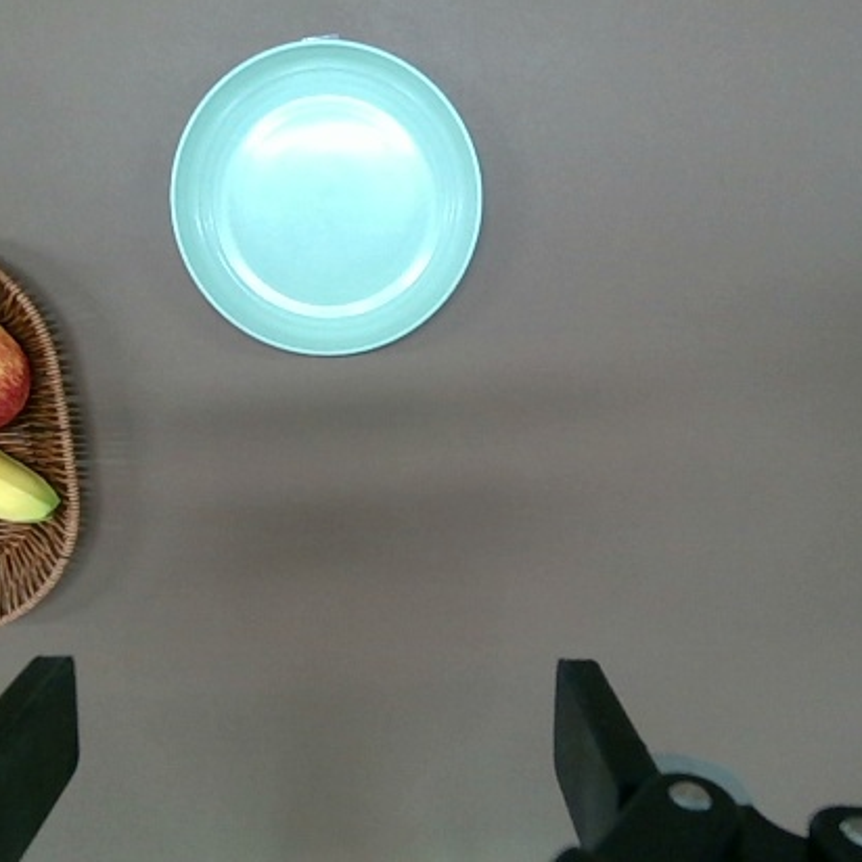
> Are my finger tips less than 24 cm off from the mint-green round plate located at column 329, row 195?
No
